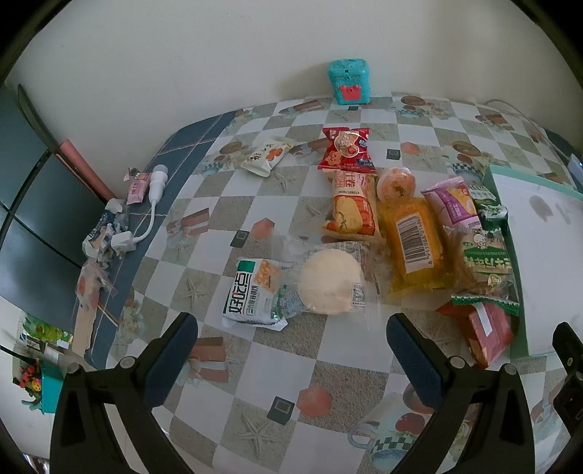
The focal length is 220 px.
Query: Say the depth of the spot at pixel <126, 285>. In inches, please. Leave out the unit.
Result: 12.1
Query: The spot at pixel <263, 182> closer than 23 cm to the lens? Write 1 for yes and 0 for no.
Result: 0
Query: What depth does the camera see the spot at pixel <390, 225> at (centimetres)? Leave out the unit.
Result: 19.2
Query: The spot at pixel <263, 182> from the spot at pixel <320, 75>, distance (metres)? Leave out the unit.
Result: 0.321
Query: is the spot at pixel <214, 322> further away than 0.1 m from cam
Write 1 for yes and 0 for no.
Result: 1
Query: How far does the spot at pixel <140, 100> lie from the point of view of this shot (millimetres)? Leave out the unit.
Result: 511
